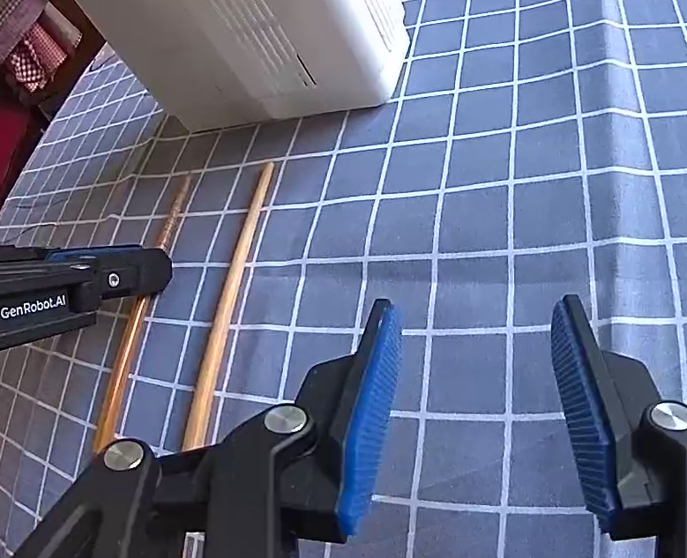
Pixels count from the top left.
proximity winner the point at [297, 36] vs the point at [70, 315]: the point at [70, 315]
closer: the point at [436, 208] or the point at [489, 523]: the point at [489, 523]
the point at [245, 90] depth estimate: 25.0cm
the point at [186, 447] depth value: 19.5cm
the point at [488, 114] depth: 20.8cm
